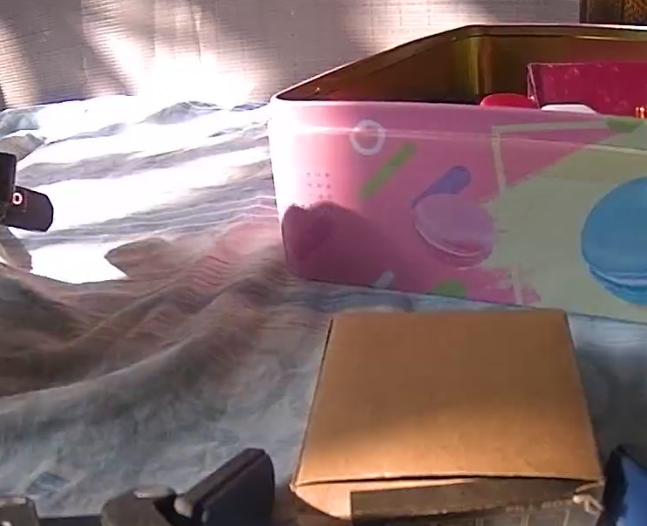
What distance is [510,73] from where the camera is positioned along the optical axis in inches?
17.98

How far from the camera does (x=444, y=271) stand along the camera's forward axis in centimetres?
22.0

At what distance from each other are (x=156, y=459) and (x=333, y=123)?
121mm

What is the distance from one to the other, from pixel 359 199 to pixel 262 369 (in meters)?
0.068

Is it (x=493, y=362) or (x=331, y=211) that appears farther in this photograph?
(x=331, y=211)

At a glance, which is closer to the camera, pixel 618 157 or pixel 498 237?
pixel 618 157

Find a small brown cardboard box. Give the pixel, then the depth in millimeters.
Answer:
[448,419], 130 millimeters

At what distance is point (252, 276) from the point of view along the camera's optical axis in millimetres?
248

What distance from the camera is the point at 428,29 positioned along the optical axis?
50.9 cm

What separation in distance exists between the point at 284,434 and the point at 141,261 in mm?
141

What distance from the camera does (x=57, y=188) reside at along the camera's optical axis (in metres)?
0.407

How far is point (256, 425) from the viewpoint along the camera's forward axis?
17.5 cm

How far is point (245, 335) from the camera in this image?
213 mm

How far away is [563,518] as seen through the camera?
0.390ft

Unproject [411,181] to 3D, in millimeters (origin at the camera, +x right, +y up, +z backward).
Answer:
(28, 27, -211)

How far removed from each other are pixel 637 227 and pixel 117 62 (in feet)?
1.818

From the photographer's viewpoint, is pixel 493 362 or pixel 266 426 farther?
pixel 266 426

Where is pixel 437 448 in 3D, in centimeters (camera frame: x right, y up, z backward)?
(2.3, -3.8, -12.8)
